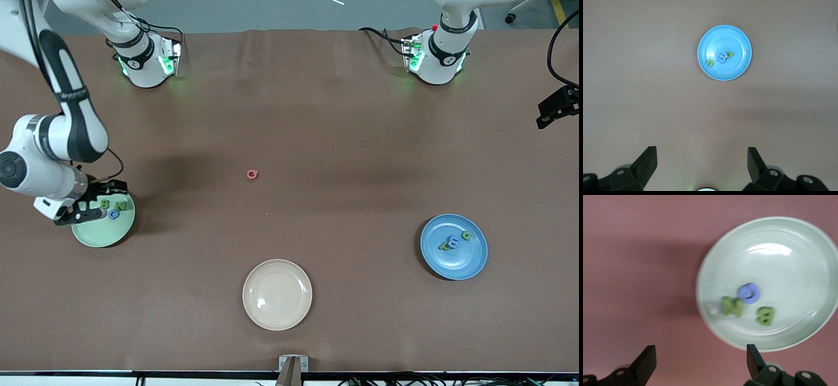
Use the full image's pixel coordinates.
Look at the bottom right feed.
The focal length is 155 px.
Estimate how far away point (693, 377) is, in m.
0.304
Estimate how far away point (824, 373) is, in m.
0.279
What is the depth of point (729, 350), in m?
0.279
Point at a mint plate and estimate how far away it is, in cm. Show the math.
Pixel: (806, 254)
Edges: (766, 217), (766, 351)
Size in pixels = 351 - 217 = 134 px
Real size ≈ 19.4 cm
Distance from the camera = focal length × real size / size in pixels = 155 × 19.4 / 134 = 22.4 cm
